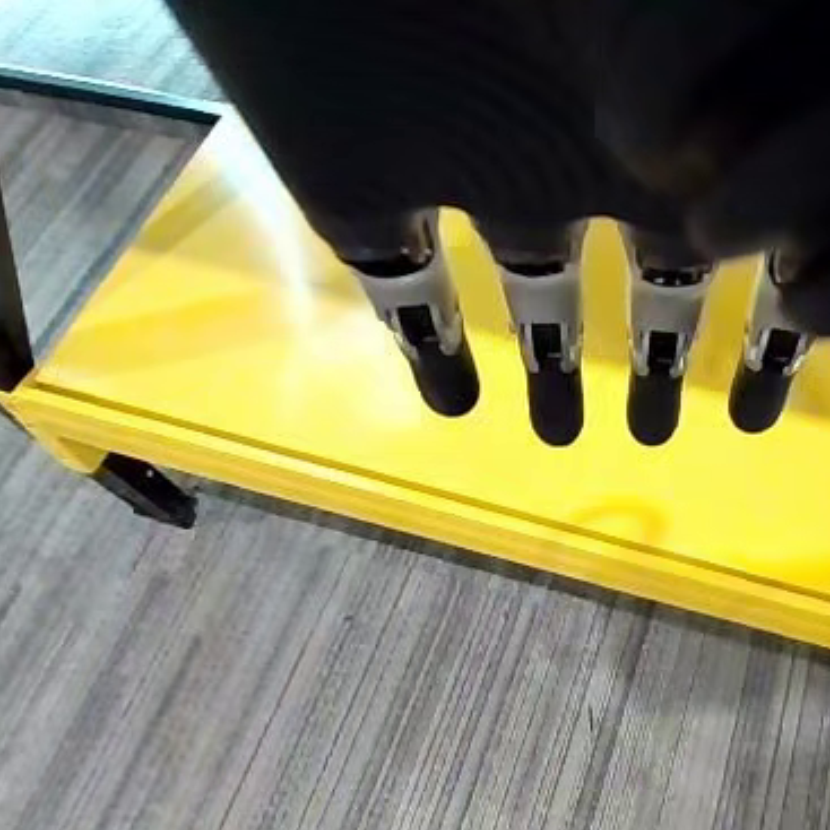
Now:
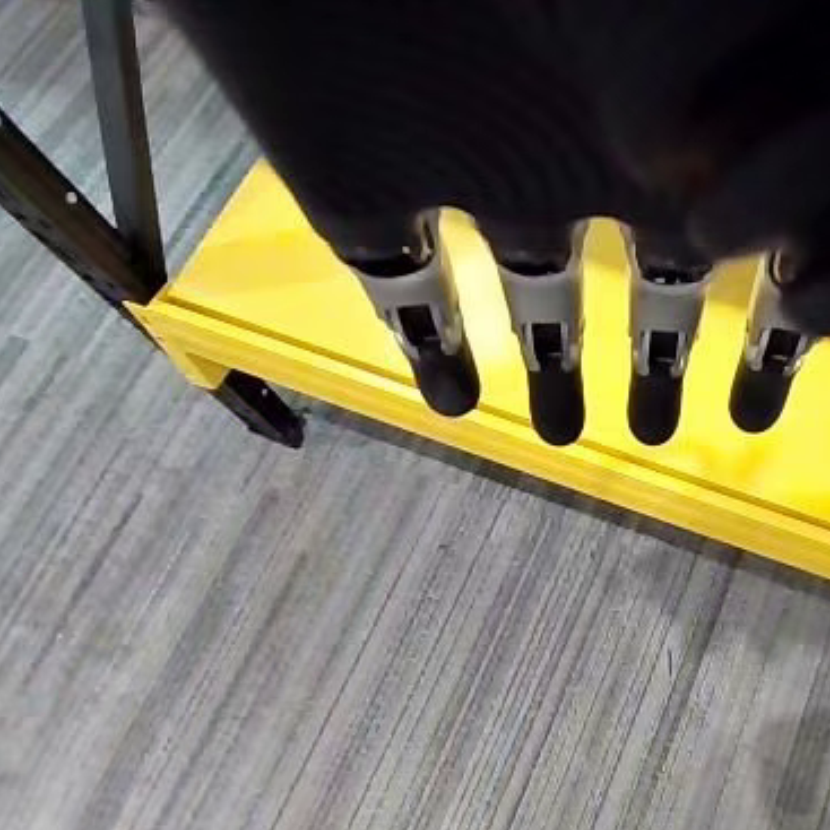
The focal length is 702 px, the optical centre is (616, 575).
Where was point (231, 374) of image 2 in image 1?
[110, 457]
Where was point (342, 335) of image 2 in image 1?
[232, 412]
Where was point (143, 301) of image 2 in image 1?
[7, 388]
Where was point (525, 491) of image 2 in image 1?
[433, 557]
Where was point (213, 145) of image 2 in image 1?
[96, 230]
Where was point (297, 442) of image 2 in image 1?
[188, 522]
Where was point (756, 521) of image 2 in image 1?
[652, 569]
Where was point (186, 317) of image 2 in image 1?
[56, 402]
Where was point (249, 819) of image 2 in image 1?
out of view
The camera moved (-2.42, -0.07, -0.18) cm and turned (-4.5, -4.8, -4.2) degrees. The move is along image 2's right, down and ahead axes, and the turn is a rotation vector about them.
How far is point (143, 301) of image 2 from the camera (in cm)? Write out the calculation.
Same point in image 1: (7, 388)
Lens distortion: small
Without the rotation = (7, 388) rotated by (4.5, 4.8, 4.2) degrees = (106, 301)
Parallax in x = 106 - 143 = -37 px
Pixels from centre = 106 - 616 = -510 px
Depth = (focal length × move right - pixels from centre × move ahead) / parallax = (702 × (-2.42) - (-510) × (-0.18)) / (-37) = (-1698.84 - 91.8) / (-37) = -1790.64 / (-37) = 48.4 cm
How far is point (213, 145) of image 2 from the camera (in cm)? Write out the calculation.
Same point in image 1: (96, 230)
Lens distortion: small
Without the rotation = (96, 230) rotated by (4.5, 4.8, 4.2) degrees = (190, 145)
Parallax in x = 190 - 213 = -23 px
Pixels from centre = 190 - 616 = -426 px
Depth = (focal length × move right - pixels from centre × move ahead) / parallax = (702 × (-2.42) - (-426) × (-0.18)) / (-23) = (-1698.84 - 76.68) / (-23) = -1775.52 / (-23) = 77.2 cm
